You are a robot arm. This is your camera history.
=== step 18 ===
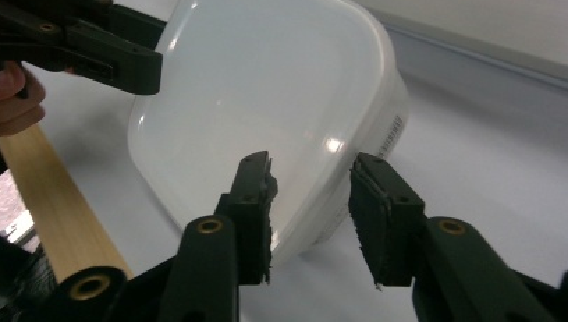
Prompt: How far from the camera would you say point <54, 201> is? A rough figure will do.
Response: 25 cm.

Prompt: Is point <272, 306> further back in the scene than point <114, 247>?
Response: No.

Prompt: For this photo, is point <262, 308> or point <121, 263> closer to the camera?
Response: Point <262, 308>.

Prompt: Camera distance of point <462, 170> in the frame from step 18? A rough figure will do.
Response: 17 cm.

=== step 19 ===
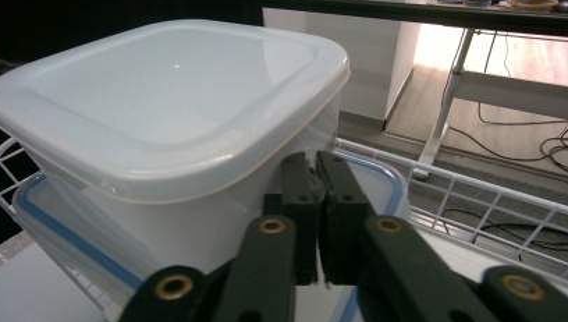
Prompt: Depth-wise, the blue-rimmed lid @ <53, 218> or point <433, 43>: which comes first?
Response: The blue-rimmed lid @ <53, 218>.

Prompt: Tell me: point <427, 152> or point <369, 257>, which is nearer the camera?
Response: Point <369, 257>.

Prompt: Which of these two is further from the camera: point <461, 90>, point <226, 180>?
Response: Point <461, 90>.

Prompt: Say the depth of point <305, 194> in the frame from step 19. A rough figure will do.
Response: 8 cm.

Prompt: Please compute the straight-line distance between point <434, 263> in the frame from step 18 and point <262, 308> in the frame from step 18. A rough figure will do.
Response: 12 cm.

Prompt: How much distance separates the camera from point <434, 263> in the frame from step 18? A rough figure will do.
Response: 6 cm.

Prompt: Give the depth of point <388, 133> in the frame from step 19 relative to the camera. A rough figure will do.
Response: 170 cm.

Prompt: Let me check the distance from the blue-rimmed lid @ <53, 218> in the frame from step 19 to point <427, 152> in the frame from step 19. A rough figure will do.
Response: 160 cm.

